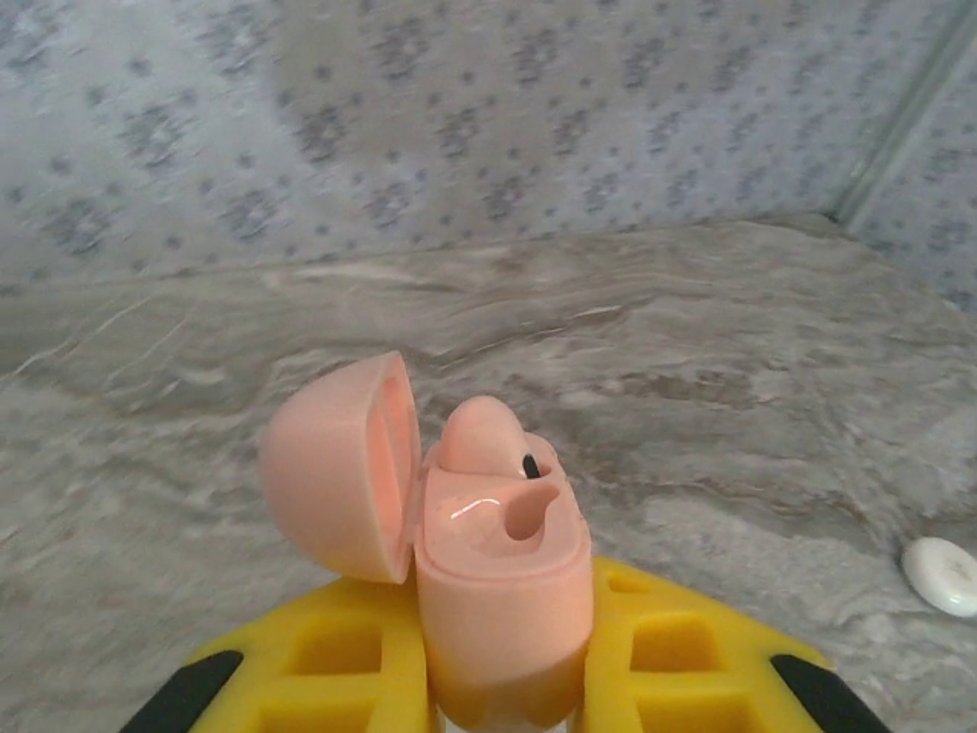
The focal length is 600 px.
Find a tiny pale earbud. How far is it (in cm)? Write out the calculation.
Location: (483, 439)
Opposite edges: (443, 432), (525, 438)
Size in pixels = √((525 − 443)² + (438 − 432)²) = 82 px
Real size ≈ 1.2 cm
Depth = focal length × real size / size in pixels = 600 × 1.2 / 82 = 8.8 cm
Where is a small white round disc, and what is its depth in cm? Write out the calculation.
Location: (941, 568)
Opposite edges: (939, 539), (939, 608)
Size in pixels = 608 − 539 = 69 px
Real size ≈ 4.4 cm
Depth = focal length × real size / size in pixels = 600 × 4.4 / 69 = 38.3 cm
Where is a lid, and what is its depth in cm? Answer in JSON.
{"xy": [341, 446], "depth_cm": 6.5}
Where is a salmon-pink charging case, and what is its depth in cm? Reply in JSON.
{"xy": [496, 535], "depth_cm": 7.3}
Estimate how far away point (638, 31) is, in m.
0.522
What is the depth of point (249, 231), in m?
0.484
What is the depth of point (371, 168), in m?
0.495
